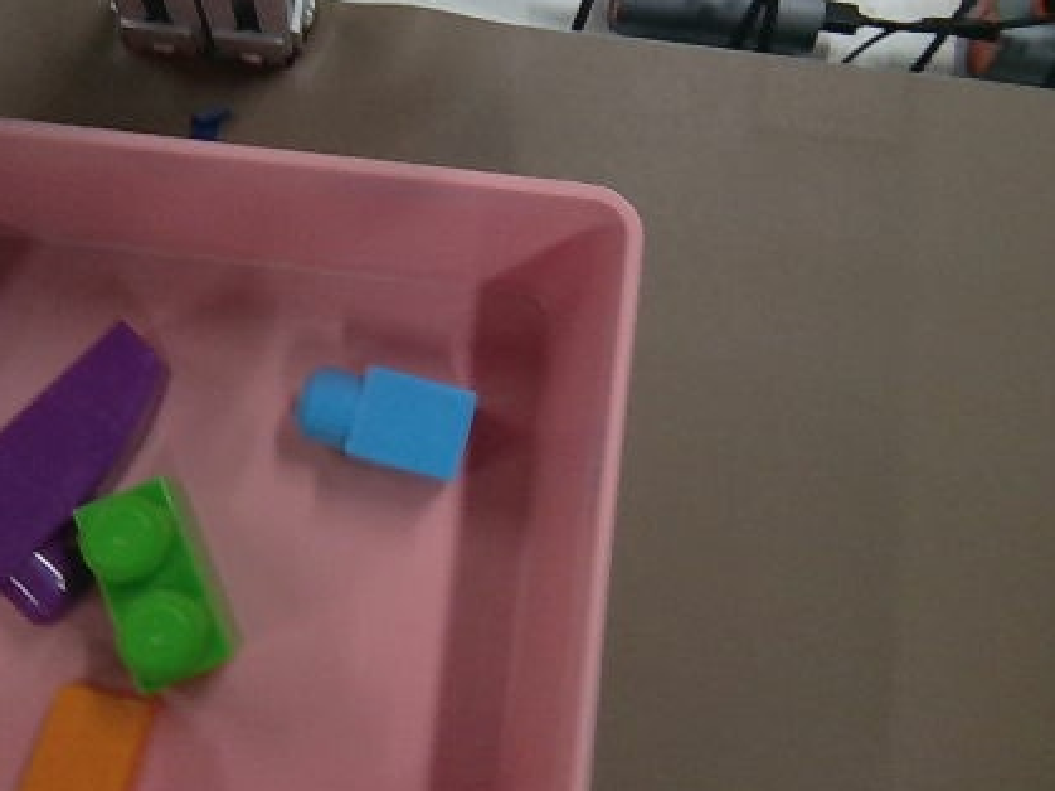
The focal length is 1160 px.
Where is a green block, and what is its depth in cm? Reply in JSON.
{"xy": [139, 545], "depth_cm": 36.8}
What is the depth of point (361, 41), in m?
0.445
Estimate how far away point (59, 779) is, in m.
0.370
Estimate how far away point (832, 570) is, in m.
0.419
